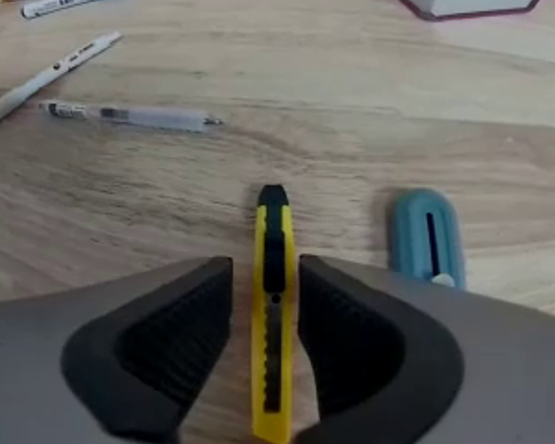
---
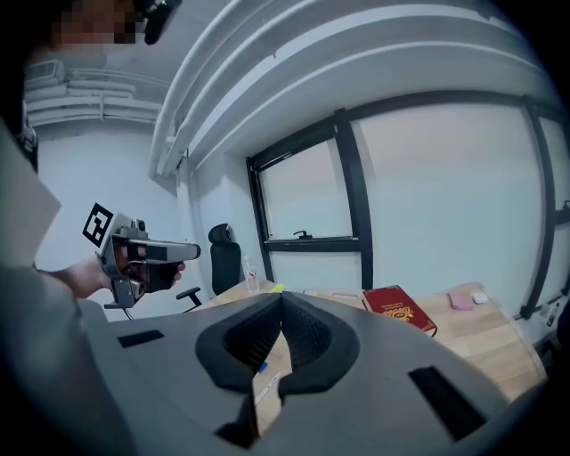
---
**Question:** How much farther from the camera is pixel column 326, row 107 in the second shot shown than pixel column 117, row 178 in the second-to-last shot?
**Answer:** 56.5 centimetres

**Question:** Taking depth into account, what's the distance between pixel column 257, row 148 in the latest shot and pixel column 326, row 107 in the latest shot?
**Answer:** 68.7 centimetres

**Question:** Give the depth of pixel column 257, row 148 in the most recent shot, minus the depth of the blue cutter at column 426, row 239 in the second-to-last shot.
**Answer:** 102.9 centimetres

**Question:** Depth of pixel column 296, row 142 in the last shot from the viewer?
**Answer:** 97.0 centimetres

